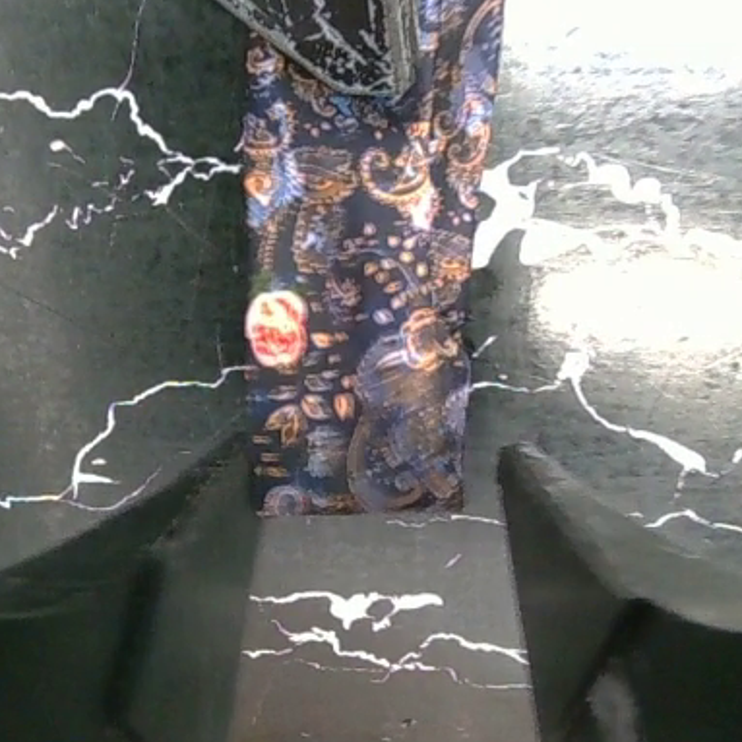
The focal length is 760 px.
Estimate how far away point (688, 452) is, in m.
0.166
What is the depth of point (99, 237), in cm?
14.9
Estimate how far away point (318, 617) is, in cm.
18.3
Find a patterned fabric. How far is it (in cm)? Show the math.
Position in the image: (359, 183)
Edges: (246, 188), (475, 209)
Size in pixels = √((475 - 246)² + (209 - 188)²) = 230 px
Real size ≈ 4.0 cm
Distance from the camera = focal length × real size / size in pixels = 760 × 4.0 / 230 = 13.2 cm
